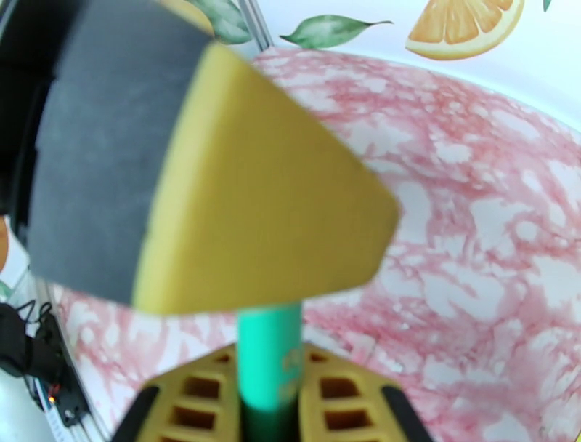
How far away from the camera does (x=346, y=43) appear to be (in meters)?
0.535

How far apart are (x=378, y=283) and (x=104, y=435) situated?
1.191 ft

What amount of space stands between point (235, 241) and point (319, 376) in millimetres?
54

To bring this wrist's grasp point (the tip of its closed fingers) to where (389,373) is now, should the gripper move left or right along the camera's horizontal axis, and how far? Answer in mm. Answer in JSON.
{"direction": "right", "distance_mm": 94}

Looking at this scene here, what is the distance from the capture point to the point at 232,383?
6.4 centimetres

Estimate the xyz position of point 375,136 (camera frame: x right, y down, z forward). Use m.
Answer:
(0.131, -0.094, 0.369)

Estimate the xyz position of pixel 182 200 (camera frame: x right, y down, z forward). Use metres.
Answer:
(-0.009, -0.001, 0.030)

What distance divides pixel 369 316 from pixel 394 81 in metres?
0.364

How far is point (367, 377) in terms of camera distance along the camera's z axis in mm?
63

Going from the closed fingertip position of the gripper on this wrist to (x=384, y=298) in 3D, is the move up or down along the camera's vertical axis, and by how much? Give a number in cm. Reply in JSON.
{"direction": "down", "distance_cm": 3.1}

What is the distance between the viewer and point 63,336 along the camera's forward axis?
13.57 inches

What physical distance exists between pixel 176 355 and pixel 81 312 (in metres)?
0.198

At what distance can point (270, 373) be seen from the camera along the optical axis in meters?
0.056

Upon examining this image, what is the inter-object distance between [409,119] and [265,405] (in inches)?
15.63

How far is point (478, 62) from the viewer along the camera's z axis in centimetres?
35.2

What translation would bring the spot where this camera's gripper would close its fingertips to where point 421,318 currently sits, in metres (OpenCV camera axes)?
(0.126, 0.045, 0.137)

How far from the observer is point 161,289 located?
3.1cm

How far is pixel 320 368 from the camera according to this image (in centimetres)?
7.0

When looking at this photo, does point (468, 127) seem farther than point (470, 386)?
Yes

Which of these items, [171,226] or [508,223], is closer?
[171,226]

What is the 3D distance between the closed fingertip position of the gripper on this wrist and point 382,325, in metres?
0.181

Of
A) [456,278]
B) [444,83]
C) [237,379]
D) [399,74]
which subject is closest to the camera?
[237,379]

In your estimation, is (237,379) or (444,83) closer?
(237,379)

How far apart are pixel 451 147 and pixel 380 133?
9.7 cm

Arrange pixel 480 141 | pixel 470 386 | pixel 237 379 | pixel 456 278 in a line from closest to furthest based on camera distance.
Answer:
1. pixel 237 379
2. pixel 470 386
3. pixel 456 278
4. pixel 480 141

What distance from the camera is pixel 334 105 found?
433mm

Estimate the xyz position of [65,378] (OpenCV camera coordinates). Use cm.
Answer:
(-28.3, 23.0, 28.2)
